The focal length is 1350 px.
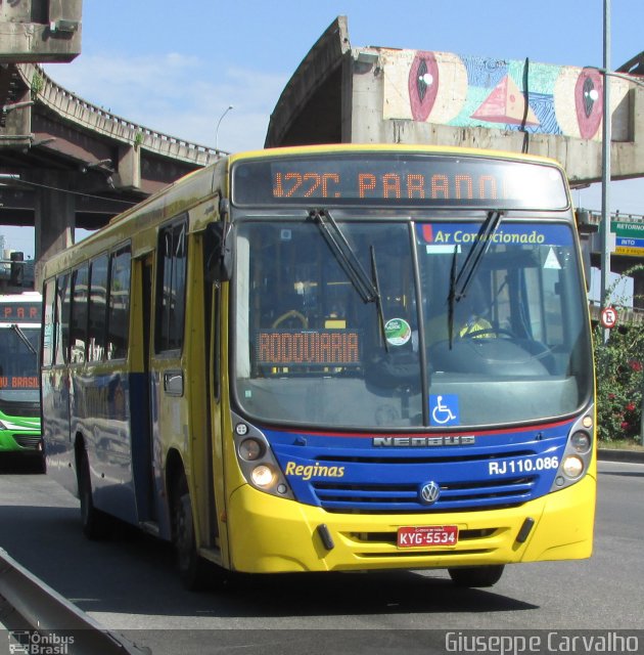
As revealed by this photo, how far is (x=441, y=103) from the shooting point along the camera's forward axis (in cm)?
3834

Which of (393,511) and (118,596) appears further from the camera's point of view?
(118,596)

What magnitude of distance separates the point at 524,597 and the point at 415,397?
1.75 m

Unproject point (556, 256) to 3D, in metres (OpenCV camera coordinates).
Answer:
(1.49, -0.45, 8.59)

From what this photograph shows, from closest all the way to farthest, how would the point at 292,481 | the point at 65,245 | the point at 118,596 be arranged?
the point at 292,481 → the point at 118,596 → the point at 65,245

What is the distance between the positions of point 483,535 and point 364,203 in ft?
7.04

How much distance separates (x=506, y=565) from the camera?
10.6 meters

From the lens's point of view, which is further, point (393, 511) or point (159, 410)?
point (159, 410)

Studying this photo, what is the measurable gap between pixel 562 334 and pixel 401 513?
1591 millimetres

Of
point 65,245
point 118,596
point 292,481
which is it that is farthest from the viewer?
point 65,245

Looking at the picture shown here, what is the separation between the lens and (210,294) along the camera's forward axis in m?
8.78

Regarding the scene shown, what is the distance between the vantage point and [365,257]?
8.23 m

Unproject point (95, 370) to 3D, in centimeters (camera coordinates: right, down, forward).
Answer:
(-215, 41, 1285)

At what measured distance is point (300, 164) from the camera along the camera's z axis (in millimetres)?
8477

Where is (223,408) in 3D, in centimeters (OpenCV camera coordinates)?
(-59, 49, 810)

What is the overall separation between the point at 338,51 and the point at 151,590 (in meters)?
29.6

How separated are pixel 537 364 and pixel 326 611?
198 cm

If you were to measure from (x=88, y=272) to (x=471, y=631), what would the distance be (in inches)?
292

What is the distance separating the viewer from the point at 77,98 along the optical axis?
51.0m

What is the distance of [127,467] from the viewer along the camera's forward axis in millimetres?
11219

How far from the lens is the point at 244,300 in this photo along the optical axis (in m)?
8.20

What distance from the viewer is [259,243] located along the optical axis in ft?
27.1

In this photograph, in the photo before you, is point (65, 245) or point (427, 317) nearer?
point (427, 317)
